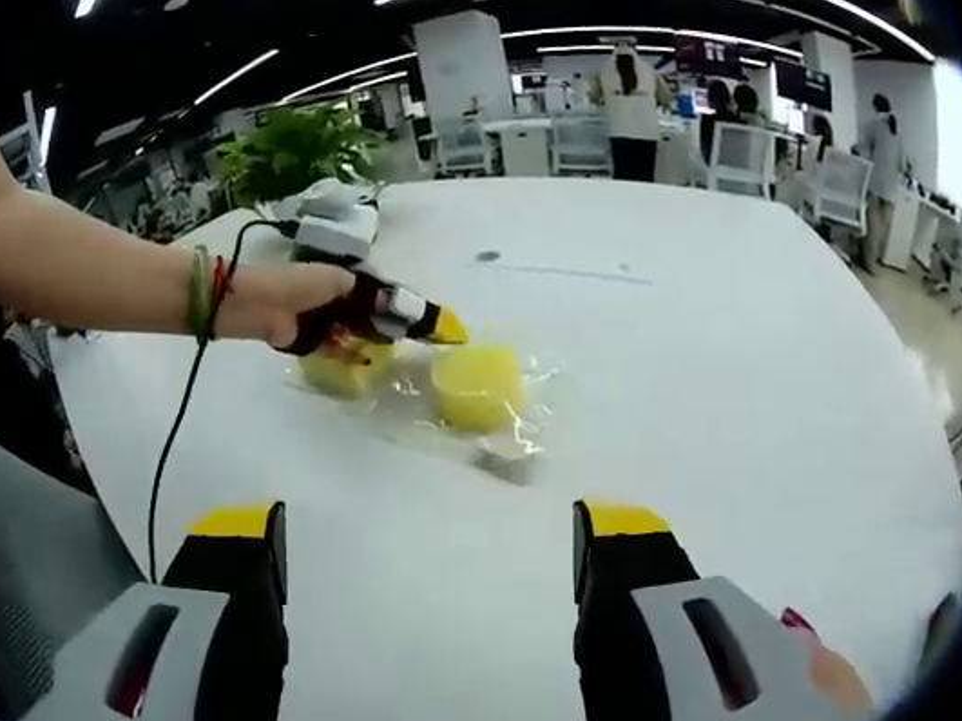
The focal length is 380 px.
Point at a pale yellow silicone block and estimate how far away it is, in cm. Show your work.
Location: (475, 375)
Edge pixels: (473, 344), (484, 432)
Span in the image = sqrt((484 - 473)^2 + (432 - 344)^2) = 89 px
Actual span ≈ 7.7 cm
Distance = focal length * actual span / span in the image = 380 * 7.7 / 89 = 32.9 cm
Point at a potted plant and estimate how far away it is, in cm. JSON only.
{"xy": [303, 145], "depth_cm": 68.9}
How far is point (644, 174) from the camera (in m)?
2.287
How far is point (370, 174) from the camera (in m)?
0.827
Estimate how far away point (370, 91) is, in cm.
488.6
